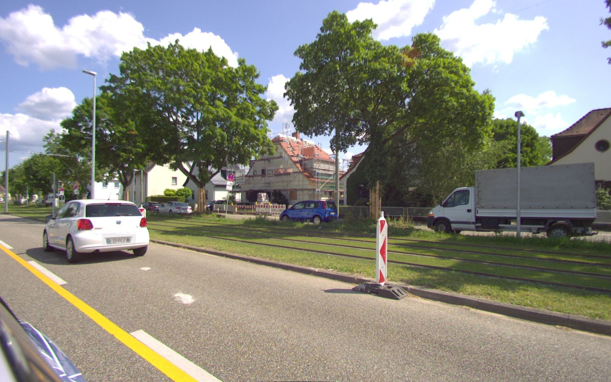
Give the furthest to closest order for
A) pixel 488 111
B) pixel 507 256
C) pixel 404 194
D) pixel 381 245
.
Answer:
1. pixel 404 194
2. pixel 488 111
3. pixel 381 245
4. pixel 507 256

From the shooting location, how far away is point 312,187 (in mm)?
37876

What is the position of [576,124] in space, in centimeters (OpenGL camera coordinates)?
(2075, 476, -2393)

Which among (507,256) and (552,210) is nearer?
(507,256)

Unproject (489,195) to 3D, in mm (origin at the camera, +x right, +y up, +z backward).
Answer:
(7688, -231, -12948)

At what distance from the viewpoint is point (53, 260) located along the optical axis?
7.51m

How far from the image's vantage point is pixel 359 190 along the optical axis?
3302 centimetres

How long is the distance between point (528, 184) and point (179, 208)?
27239 millimetres

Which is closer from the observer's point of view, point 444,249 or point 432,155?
point 444,249

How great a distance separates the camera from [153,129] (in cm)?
2481

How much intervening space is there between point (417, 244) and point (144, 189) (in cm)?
6044

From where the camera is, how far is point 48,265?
6.92 meters

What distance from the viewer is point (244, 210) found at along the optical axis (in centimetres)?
3538

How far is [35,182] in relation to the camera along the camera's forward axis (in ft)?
211

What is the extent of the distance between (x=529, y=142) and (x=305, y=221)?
1337 inches

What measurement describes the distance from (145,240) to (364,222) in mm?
11773

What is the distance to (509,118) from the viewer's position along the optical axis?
41.2 metres

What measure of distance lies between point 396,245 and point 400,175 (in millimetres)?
16109

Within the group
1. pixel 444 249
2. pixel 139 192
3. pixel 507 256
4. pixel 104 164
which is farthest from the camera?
pixel 139 192

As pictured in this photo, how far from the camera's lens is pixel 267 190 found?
138 feet

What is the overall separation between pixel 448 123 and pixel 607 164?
15.5 m

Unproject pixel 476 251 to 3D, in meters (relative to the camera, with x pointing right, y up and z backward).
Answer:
(5.27, -1.79, -9.52)

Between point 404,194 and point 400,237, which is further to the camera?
point 404,194
